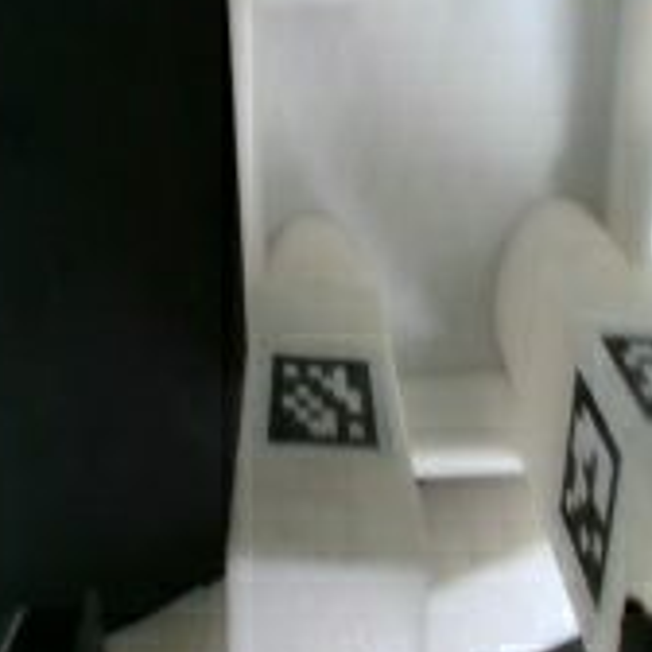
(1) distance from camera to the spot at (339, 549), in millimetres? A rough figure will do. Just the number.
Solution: 93
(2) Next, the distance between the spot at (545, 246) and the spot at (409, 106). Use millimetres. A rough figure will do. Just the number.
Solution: 41
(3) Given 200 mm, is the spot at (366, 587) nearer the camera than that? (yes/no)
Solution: yes
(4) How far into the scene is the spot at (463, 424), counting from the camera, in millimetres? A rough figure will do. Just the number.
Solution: 168
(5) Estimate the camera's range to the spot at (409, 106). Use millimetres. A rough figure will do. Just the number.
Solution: 165
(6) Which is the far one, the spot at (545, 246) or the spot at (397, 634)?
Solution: spot at (545, 246)
